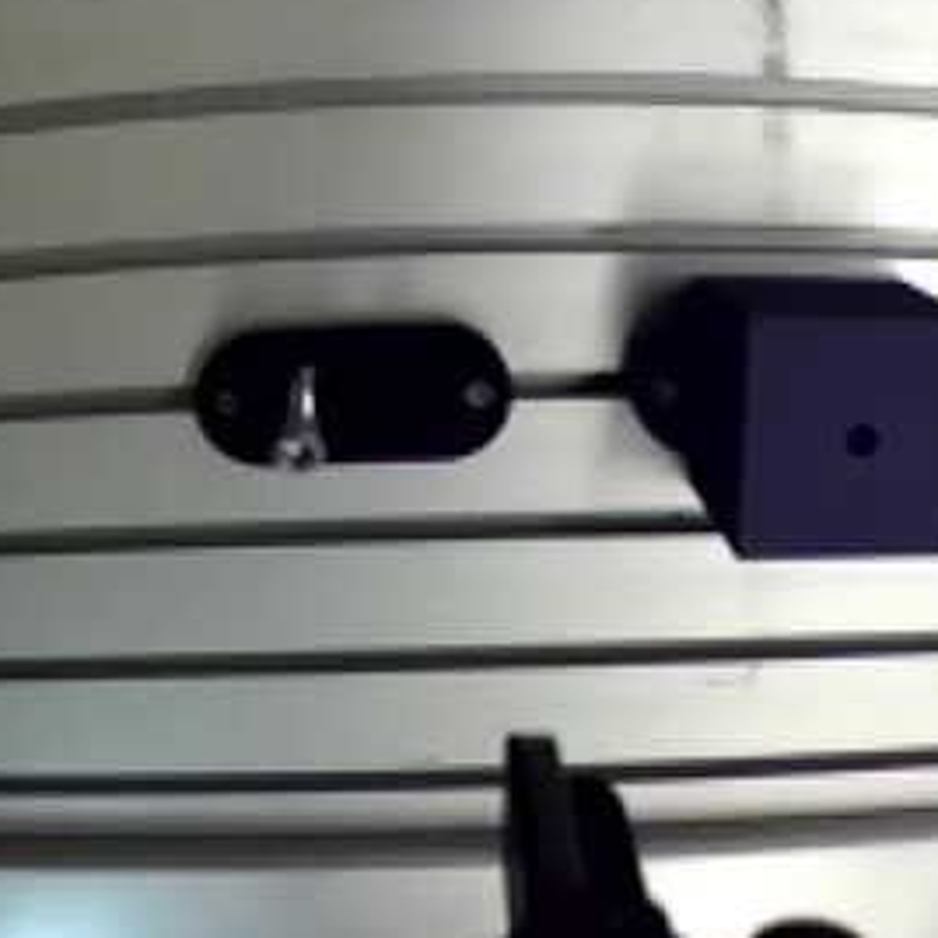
From the image, estimate how long the black oval fixture at pixel column 358, row 393 really is. 10.3 cm.
Quick check: the black oval fixture at pixel column 358, row 393 wider than 9 cm? No.
Tell me the distance between the black oval fixture at pixel column 358, row 393 and the dark block at pixel column 806, row 379. 14.3 cm.
Let me know the depth of the dark block. 37.3 cm.
